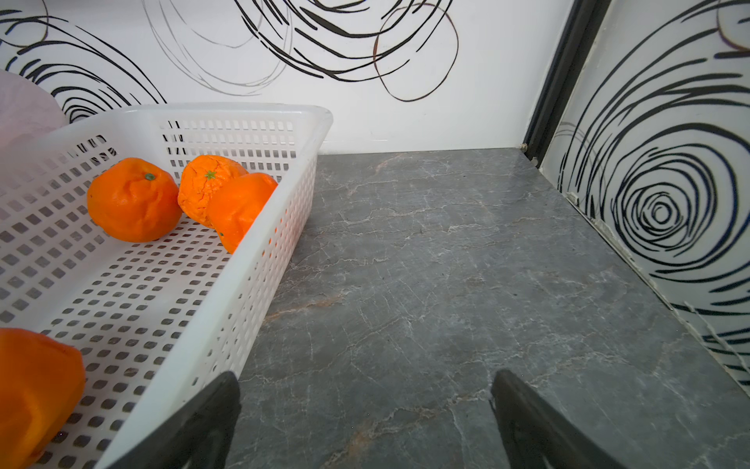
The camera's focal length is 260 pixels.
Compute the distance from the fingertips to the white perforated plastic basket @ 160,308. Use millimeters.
232 mm
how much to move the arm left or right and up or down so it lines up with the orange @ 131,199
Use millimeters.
220 mm left, then 6 mm up
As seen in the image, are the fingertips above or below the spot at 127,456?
above
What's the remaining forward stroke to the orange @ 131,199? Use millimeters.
165 mm
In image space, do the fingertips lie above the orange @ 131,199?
no
